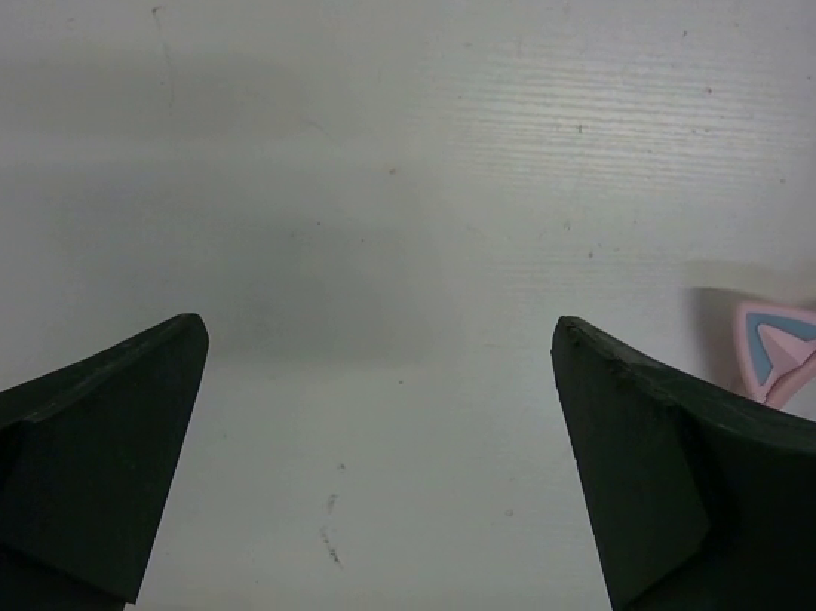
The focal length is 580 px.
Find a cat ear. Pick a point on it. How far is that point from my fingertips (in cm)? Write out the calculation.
Where the fingertips would meet: pixel (375, 318), depth ≈ 14.9 cm
Cat ear: pixel (775, 335), depth ≈ 25.5 cm
Forward = object depth − fingertip depth = 25.5 − 14.9 = 10.6 cm
Right of the fingertips ≈ 17.4 cm
Down from the fingertips ≈ 2.1 cm
Straight-line distance = √(forward² + right² + down²) = √(10.6² + 17.4² + 2.1²) = 20.5 cm
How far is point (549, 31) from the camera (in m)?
0.26
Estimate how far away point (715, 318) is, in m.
0.28
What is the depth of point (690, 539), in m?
0.08
